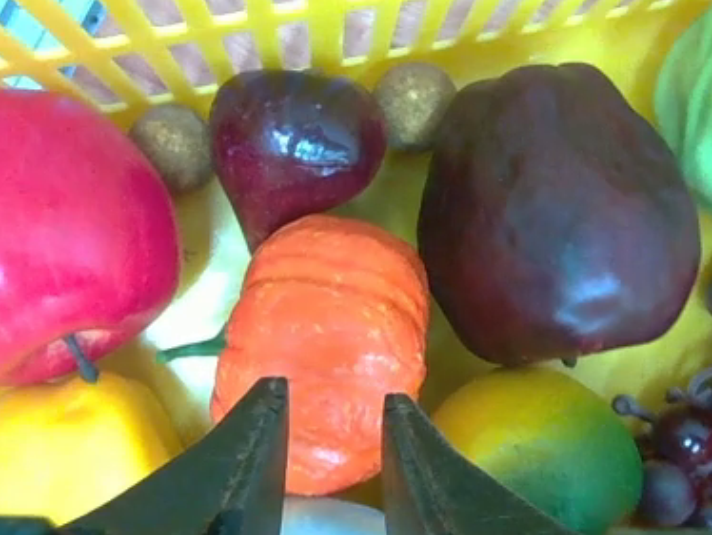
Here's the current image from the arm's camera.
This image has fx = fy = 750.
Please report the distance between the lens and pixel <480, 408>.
Around 196 mm.

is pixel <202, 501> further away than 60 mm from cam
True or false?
True.

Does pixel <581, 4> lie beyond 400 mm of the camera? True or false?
False.

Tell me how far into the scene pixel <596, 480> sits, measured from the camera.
Around 187 mm.

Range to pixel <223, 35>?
Around 191 mm.

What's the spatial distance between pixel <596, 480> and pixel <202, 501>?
Around 132 mm.

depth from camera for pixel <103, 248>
Around 179 mm.

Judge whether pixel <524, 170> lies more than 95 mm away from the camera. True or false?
True.

